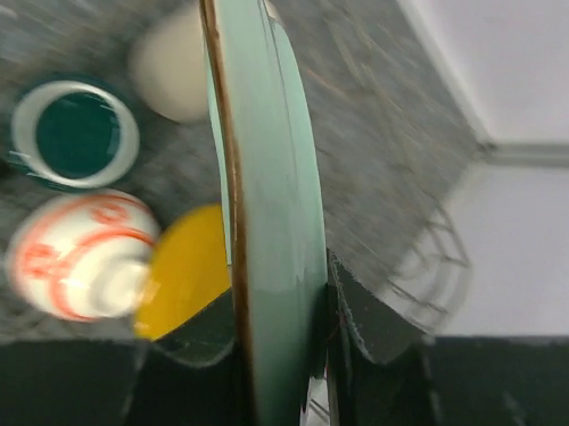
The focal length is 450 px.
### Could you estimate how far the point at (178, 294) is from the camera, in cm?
36 cm

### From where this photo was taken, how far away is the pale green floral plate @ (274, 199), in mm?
81 mm

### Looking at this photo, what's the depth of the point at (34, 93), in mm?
283 mm

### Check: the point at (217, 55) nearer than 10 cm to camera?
yes

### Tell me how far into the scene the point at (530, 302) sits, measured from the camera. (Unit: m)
0.51 m

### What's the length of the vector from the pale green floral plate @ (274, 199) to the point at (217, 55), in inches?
1 in

